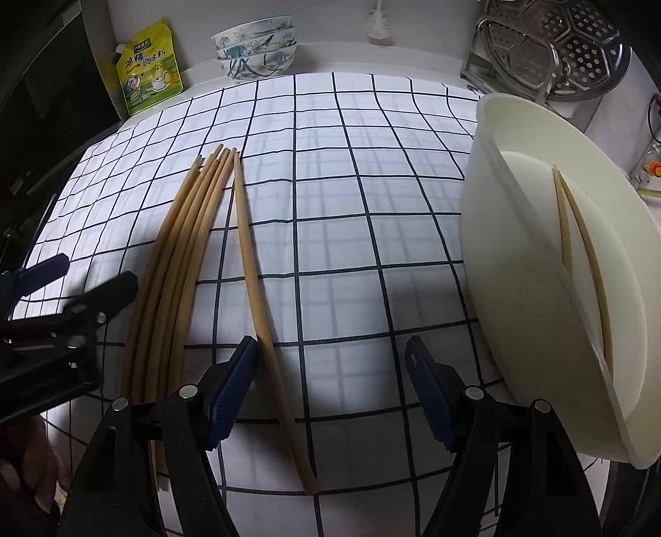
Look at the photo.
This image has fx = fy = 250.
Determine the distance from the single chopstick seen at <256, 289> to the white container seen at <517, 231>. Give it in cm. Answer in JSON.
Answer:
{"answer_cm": 12.7}
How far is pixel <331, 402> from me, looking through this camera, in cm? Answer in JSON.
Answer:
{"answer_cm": 11.3}
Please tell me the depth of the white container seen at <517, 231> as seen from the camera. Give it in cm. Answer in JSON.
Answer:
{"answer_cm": 7.1}
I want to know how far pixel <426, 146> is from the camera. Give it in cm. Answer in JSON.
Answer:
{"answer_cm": 20.2}
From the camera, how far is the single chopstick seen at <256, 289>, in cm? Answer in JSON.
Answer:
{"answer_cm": 13.7}
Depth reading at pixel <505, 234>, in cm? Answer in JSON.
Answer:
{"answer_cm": 7.9}
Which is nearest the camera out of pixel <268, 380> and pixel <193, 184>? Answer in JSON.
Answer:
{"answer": "pixel <268, 380>"}
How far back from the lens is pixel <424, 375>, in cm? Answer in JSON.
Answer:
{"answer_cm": 9.1}
